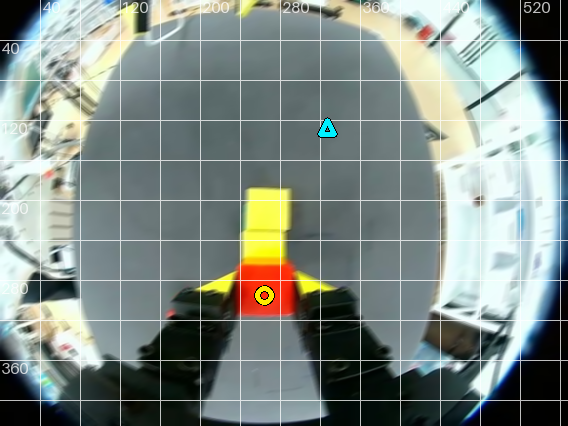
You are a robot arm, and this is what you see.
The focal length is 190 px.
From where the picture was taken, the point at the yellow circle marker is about 105 mm away.
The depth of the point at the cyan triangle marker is 234 mm.
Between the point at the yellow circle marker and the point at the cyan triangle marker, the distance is 223 mm.
